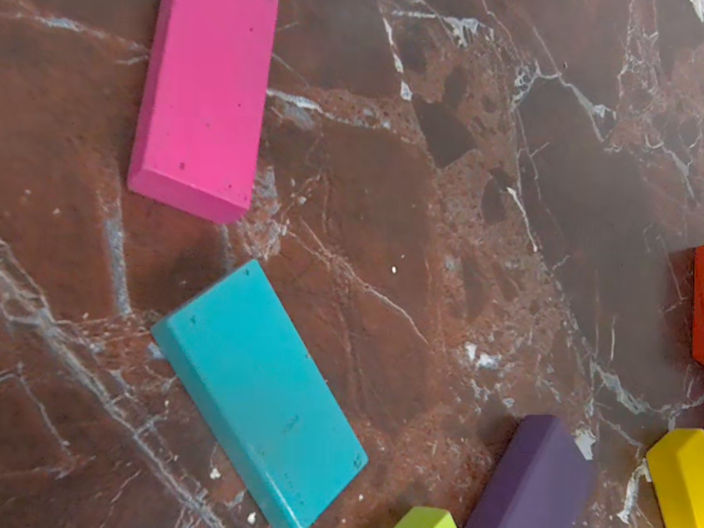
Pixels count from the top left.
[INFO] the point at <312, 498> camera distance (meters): 0.135
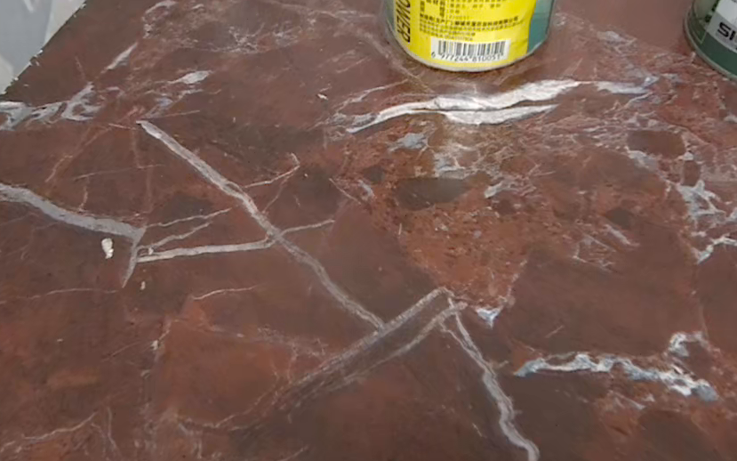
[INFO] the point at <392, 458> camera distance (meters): 0.173
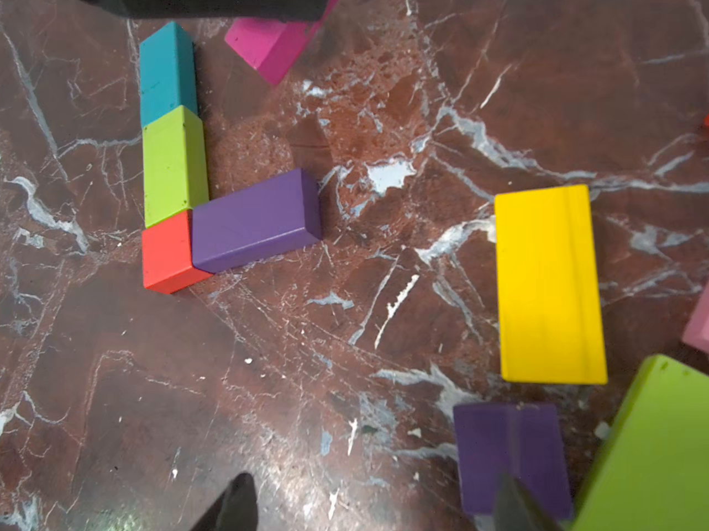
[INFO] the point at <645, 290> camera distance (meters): 0.117
